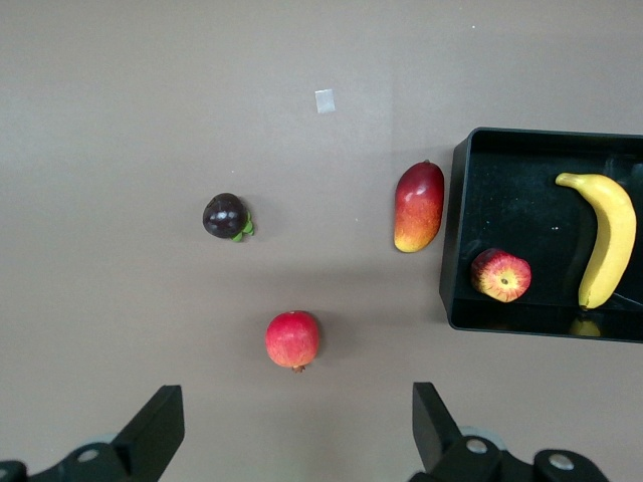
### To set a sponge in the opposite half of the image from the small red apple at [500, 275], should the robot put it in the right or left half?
Left

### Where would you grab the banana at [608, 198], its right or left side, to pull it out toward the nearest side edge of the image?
Right

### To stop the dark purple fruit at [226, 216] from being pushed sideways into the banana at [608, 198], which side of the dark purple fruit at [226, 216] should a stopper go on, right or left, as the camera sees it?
Right

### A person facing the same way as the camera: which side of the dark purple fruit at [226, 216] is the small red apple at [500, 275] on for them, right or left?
Right

